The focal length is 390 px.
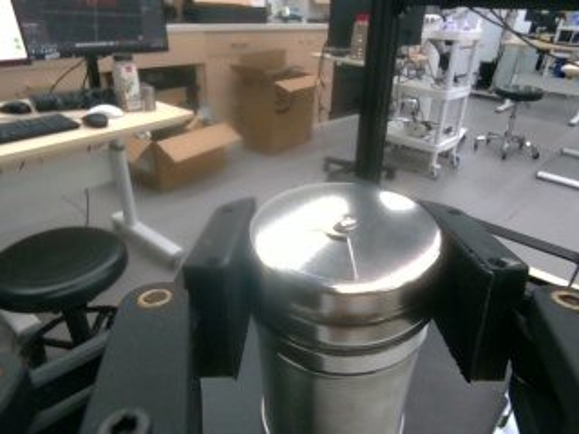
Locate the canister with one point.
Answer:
(346, 270)

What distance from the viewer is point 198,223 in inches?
76.74

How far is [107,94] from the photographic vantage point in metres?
1.40

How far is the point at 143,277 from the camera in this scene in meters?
1.57

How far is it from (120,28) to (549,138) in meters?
3.47

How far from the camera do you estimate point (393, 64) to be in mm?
1309

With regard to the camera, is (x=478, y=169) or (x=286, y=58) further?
(x=286, y=58)

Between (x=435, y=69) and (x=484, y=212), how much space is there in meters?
1.00

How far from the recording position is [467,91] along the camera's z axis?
251.2cm

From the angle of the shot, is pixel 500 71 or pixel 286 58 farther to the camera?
pixel 500 71

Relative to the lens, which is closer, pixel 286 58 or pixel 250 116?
pixel 250 116

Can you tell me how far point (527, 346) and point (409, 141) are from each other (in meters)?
2.71

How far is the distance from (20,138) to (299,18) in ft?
8.85

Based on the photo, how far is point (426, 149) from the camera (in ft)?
8.33

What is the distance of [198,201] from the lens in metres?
2.13

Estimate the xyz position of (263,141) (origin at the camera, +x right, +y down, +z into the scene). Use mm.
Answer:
(-181, -524, 2751)

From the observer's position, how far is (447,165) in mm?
2739

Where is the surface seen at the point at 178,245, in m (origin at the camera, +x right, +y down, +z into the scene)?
(-0.499, 0.126, 1.779)
